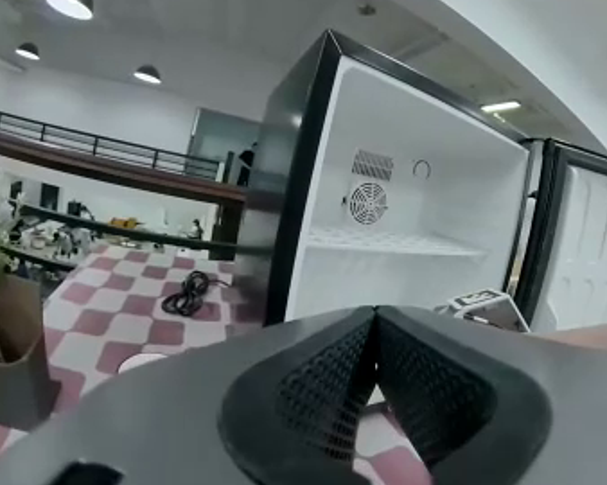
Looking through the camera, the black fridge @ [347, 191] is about 48.5 cm away.
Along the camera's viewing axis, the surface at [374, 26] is 233.1 cm out.
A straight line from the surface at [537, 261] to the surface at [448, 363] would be 42.3 cm long.
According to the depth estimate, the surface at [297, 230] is 25.7 cm from the camera.
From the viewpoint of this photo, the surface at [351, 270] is 54.4 cm away.
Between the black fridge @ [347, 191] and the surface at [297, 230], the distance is 25.7 cm.
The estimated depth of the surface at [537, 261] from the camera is 33.9 cm.
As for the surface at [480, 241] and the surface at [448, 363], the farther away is the surface at [480, 241].
